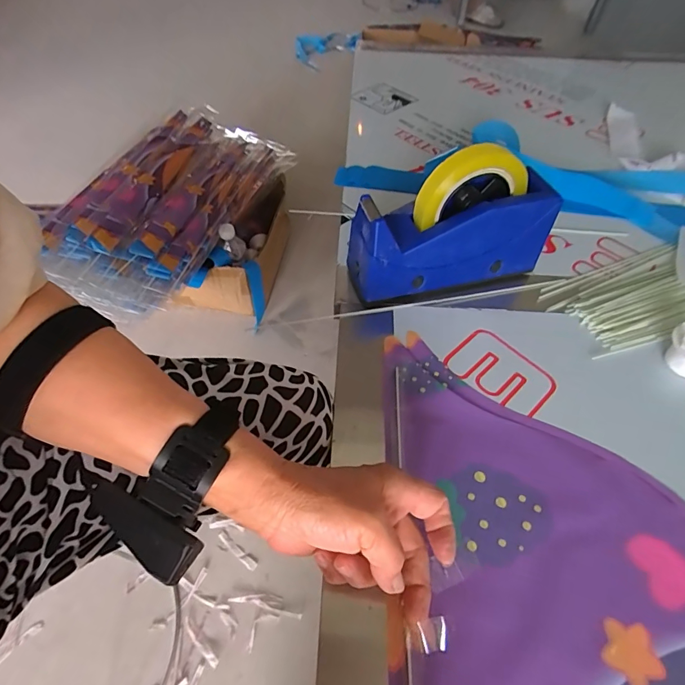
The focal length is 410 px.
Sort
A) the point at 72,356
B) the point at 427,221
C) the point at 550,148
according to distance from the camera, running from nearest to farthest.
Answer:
the point at 72,356 < the point at 427,221 < the point at 550,148

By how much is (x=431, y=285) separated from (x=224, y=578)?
1.933 ft

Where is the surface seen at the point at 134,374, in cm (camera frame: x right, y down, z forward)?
(-12.3, 1.9, 24.4)

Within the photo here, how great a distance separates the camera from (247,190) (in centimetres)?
93.9

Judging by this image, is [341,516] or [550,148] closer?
[341,516]

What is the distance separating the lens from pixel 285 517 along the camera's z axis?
0.781ft

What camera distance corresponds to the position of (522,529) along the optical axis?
0.311m

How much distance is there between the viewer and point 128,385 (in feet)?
0.781

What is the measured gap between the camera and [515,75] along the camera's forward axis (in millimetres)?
783

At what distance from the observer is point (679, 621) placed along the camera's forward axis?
27.7 cm

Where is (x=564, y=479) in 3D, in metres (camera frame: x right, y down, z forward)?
(0.178, 0.110, 0.332)

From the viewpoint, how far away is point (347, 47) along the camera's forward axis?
1992mm

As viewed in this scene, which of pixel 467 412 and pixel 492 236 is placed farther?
pixel 492 236

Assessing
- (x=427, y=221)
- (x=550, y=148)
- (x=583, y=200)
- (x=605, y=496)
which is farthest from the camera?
(x=550, y=148)

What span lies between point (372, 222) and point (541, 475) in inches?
10.13

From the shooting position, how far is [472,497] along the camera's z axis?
1.066 ft

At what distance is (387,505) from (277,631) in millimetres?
541

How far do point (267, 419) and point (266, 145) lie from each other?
38.09 inches

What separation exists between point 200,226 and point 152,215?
86 mm

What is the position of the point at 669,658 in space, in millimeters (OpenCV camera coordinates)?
(210, 203, 266)

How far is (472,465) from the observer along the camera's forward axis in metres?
0.338

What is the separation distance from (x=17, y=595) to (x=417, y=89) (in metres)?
1.001
